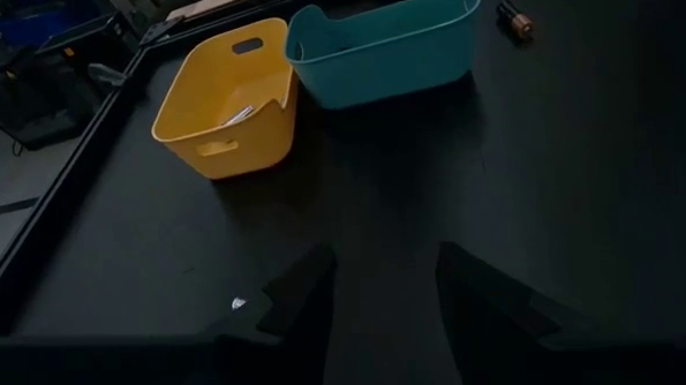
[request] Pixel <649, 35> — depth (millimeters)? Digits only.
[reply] 275
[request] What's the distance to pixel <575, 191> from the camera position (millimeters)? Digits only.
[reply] 217
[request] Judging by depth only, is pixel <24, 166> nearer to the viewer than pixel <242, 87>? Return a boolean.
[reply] false
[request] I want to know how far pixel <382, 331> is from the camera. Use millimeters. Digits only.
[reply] 202
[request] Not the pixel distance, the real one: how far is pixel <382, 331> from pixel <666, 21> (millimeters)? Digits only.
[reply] 312
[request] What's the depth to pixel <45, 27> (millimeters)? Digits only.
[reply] 2578
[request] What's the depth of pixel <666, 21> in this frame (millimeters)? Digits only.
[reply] 278
